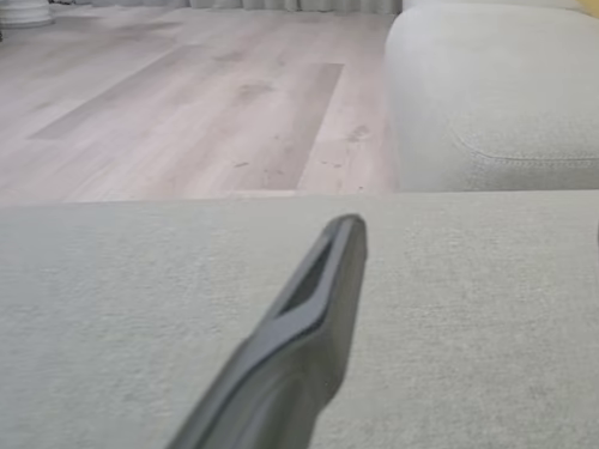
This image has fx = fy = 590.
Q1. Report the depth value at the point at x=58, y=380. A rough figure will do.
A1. The camera is 29 centimetres from the point at x=58, y=380.

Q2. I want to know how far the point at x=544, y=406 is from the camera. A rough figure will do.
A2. About 23 centimetres from the camera.

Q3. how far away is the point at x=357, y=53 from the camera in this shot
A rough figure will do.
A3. Roughly 251 centimetres.

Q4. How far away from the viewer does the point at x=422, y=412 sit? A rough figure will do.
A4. Somewhere near 24 centimetres.

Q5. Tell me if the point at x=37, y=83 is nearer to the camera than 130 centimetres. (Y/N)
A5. N

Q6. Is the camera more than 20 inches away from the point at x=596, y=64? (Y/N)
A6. Y

